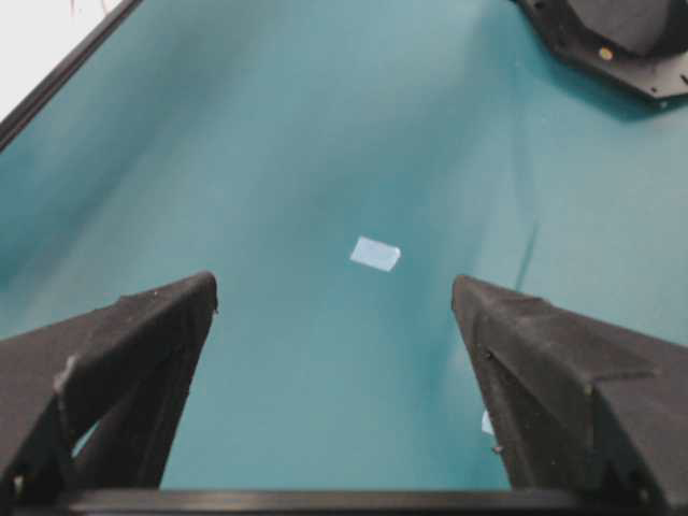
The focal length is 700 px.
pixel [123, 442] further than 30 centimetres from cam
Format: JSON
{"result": false}
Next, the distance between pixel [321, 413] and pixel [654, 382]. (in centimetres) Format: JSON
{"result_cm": 28.1}
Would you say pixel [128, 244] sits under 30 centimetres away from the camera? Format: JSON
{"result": false}
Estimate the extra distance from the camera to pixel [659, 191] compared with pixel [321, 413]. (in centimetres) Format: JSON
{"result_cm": 14.8}
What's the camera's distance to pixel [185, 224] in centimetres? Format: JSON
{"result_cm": 39.1}
